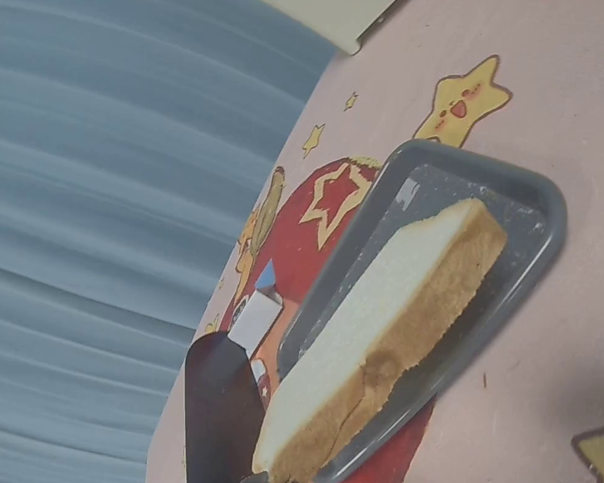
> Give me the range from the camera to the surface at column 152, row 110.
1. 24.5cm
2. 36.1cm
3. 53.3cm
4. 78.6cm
4.
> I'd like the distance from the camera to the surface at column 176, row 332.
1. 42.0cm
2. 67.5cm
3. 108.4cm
3.
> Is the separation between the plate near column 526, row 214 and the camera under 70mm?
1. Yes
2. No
2.
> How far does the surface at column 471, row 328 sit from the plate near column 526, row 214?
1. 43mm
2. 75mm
1.
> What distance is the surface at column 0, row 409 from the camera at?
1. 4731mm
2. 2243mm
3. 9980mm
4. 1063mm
4.
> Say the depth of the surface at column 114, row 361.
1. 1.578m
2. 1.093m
2.
